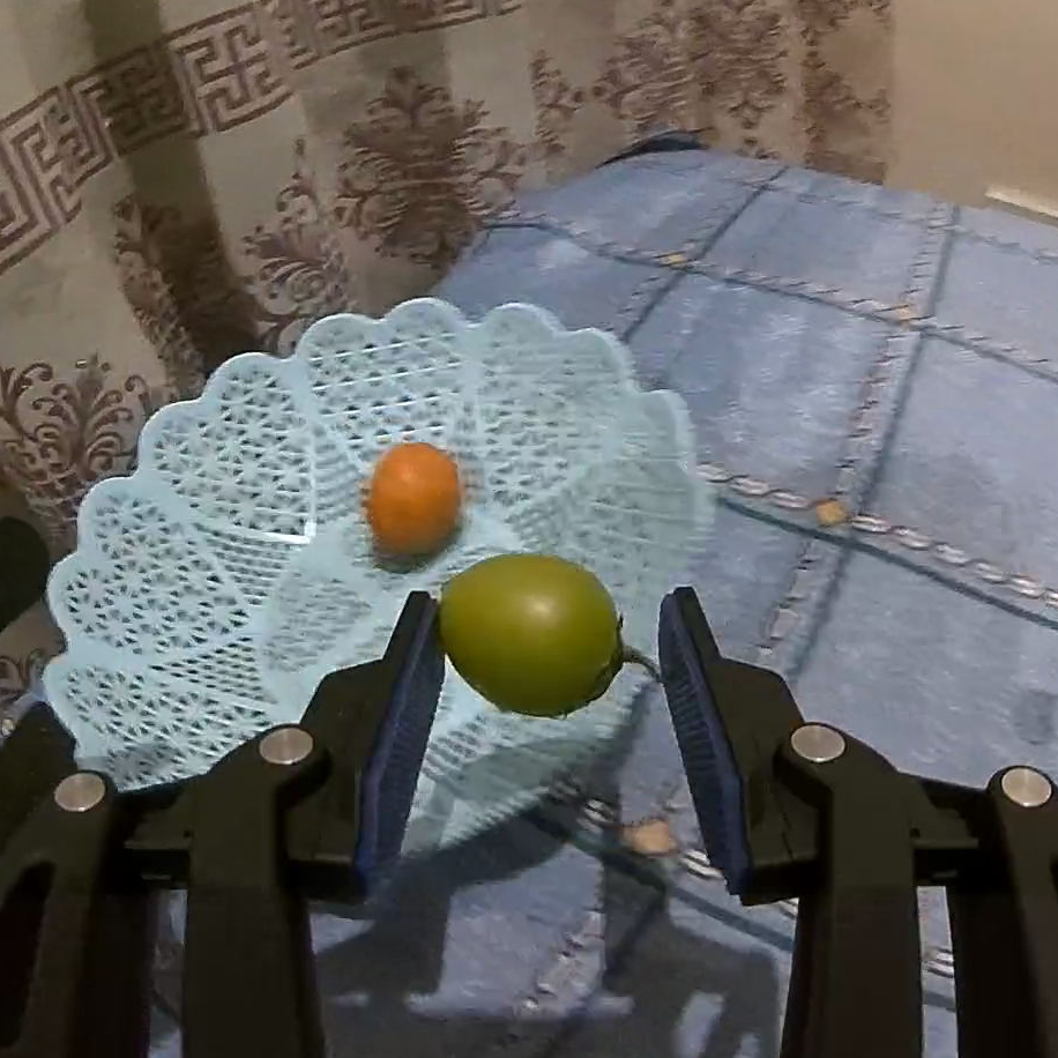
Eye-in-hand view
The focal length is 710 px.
As for the pale blue lattice basket and the green fruit at 529,623, the farther away is the pale blue lattice basket.
From where the picture was taken, the yellow-orange oval fruit at 414,497 is about 241 millimeters away.
Side to side, the width of the yellow-orange oval fruit at 414,497 is about 34 millimeters.
